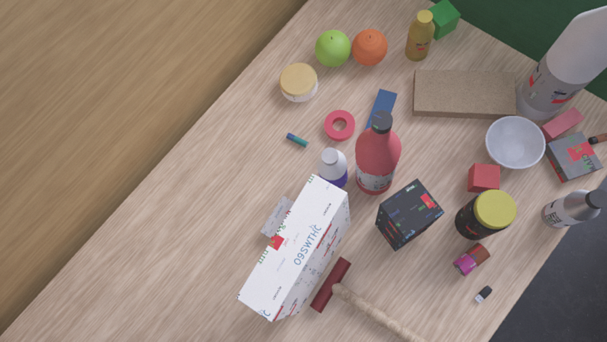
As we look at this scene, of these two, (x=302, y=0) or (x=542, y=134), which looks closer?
(x=542, y=134)

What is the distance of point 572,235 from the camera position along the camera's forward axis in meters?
1.391

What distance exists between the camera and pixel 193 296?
0.840 metres

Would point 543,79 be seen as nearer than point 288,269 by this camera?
No

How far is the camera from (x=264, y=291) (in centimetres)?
55.7

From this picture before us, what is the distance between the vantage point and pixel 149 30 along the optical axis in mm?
715

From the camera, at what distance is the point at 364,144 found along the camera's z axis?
0.657 metres

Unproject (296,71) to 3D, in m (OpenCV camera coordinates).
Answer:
(-0.016, -0.219, 0.916)

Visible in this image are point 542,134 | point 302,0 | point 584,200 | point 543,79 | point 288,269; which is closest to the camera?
point 288,269

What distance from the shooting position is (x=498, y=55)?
2.967 feet

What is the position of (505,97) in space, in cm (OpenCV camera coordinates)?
(41.3, -15.0, 84.5)

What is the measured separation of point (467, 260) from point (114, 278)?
711 mm

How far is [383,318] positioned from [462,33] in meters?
0.638

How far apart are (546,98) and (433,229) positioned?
12.68 inches

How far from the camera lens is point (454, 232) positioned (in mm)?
812

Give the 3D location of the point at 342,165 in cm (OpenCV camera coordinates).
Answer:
(7.1, -0.9, 75.6)

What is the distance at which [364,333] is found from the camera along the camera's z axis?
30.73 inches

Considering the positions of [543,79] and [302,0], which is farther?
[302,0]

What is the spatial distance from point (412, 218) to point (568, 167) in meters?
0.382

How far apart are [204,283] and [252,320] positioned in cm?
12.4

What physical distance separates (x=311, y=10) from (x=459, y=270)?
670mm

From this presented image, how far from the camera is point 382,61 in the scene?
93.6cm

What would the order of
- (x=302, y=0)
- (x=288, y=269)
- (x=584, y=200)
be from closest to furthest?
(x=288, y=269), (x=584, y=200), (x=302, y=0)
